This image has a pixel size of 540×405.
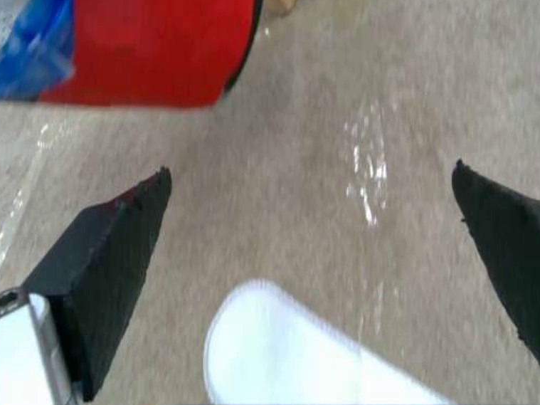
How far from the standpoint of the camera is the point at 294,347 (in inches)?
10.68

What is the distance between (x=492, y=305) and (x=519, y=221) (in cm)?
16.4

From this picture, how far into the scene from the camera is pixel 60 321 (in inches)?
3.01

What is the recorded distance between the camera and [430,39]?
342mm

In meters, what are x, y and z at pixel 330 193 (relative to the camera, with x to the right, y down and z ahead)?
(0.055, -0.007, 0.319)

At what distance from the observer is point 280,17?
46.8 cm

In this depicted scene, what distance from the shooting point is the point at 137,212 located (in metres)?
0.106

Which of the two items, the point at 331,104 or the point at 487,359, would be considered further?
the point at 331,104

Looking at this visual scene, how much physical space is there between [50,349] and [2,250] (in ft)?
1.871

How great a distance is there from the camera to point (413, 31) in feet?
1.169

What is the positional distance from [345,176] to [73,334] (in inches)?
10.61

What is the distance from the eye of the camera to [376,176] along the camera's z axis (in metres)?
0.305

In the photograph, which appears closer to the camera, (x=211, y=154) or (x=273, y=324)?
(x=273, y=324)

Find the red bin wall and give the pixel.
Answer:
[157, 11]

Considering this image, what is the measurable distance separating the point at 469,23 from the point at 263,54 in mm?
239

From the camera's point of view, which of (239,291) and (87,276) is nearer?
(87,276)

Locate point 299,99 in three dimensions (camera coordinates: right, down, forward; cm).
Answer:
(3.4, -8.8, 39.0)

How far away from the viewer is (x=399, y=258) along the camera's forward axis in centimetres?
26.6
